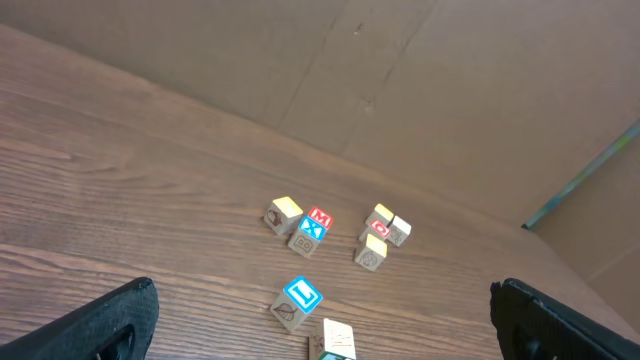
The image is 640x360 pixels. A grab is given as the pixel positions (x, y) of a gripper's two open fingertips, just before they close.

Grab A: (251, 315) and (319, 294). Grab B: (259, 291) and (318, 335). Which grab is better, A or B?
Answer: A

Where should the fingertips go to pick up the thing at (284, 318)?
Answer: [[252, 301], [326, 310]]

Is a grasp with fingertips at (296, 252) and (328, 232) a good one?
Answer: Yes

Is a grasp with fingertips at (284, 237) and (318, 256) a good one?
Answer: Yes

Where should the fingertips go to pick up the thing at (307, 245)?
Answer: [[302, 214], [313, 261]]

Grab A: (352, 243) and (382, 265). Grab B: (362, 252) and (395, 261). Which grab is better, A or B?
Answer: A

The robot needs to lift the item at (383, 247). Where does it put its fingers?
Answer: [[349, 247], [383, 266]]

